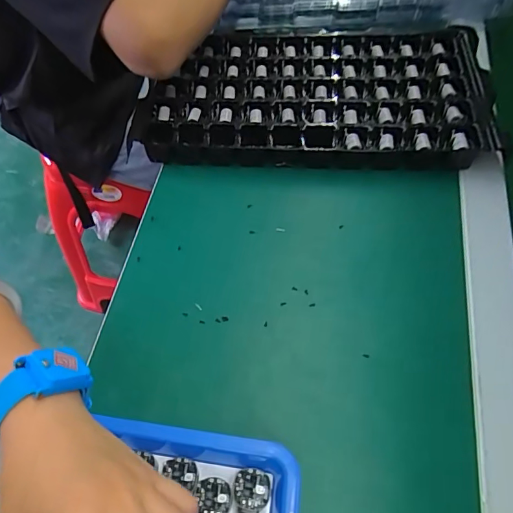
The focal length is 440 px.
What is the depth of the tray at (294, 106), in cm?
49.2
